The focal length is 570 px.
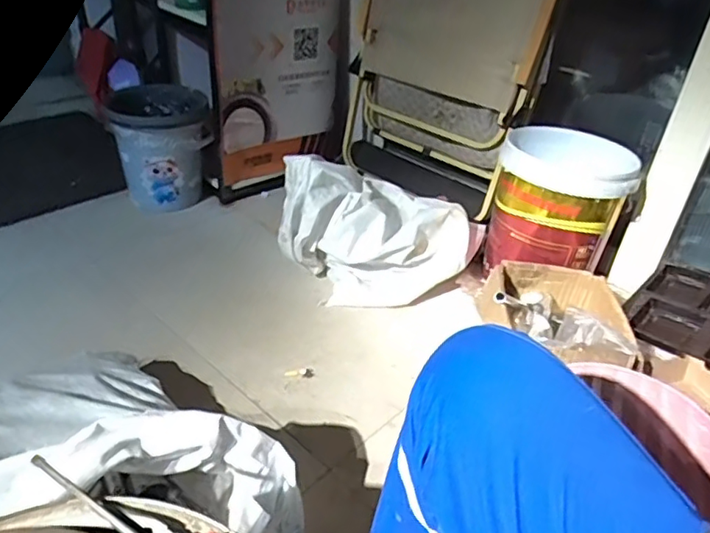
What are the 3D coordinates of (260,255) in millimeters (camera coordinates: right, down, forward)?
(-236, -27, 1423)

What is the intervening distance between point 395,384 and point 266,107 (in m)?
0.814

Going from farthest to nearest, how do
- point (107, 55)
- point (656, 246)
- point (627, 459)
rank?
point (107, 55) → point (656, 246) → point (627, 459)

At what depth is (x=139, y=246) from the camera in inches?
54.06

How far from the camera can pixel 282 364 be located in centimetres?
110.3

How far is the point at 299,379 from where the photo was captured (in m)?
1.075

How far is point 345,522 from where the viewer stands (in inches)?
33.70

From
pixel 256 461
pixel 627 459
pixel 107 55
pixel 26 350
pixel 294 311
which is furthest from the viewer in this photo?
pixel 107 55

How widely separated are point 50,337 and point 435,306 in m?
0.800

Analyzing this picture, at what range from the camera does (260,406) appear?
40.15 inches

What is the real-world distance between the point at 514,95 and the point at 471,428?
1083mm

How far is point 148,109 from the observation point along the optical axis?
1448mm

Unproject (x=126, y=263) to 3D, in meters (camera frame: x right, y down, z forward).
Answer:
(-0.529, -0.006, 1.314)

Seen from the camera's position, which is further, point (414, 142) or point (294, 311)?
point (414, 142)

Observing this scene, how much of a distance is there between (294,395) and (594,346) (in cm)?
55.4

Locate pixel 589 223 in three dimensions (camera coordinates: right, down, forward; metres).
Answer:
(0.485, -0.089, 1.172)

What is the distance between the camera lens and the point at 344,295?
128.2cm

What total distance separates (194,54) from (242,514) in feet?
3.504

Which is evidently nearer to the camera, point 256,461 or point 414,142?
point 256,461

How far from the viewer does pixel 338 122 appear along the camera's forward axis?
1.661 metres

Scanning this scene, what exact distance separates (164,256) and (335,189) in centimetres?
46.5

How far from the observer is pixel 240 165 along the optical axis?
1521 millimetres

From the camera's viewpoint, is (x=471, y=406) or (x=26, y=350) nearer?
(x=471, y=406)
